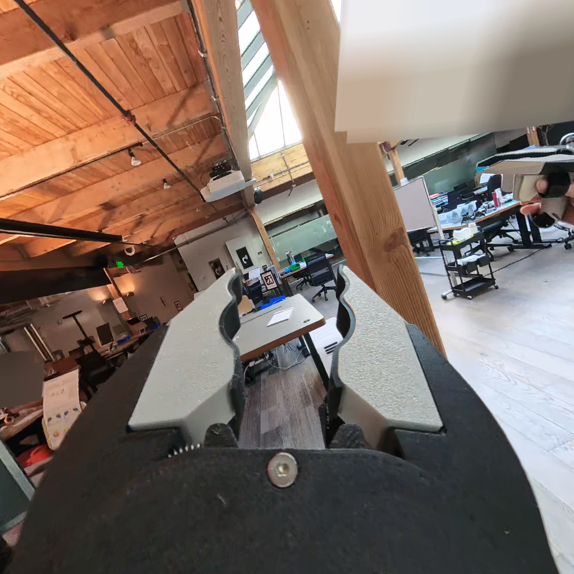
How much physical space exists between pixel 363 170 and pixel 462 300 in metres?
2.799

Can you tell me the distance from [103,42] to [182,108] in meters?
0.898

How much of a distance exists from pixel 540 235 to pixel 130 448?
17.253ft

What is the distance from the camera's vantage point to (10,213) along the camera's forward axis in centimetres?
396.7

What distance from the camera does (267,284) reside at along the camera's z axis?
4.104 meters

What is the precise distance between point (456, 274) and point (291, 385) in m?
2.378

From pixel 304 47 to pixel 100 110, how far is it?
310.2cm

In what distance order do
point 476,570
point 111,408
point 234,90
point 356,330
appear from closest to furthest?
point 476,570, point 111,408, point 356,330, point 234,90

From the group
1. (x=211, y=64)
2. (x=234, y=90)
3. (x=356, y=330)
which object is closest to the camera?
(x=356, y=330)

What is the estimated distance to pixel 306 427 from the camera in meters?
1.994

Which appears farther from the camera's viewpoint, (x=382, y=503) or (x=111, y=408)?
(x=111, y=408)

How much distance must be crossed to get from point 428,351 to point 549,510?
5.223 feet

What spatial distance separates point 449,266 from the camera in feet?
9.690

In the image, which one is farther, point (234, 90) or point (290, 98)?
point (234, 90)

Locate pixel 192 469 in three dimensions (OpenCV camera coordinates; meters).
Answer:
(-0.018, 0.036, 0.050)

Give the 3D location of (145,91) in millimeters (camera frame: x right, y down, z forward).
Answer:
(-1487, -2056, 2784)

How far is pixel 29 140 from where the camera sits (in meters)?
2.780

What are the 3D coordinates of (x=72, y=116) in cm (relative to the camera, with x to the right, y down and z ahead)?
(-219.6, -174.7, 271.6)

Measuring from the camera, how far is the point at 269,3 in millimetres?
729

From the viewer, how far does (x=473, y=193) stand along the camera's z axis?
401.1 cm

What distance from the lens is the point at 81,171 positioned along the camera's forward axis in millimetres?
3670

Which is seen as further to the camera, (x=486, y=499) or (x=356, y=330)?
(x=356, y=330)

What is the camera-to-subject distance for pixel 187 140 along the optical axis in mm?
4026
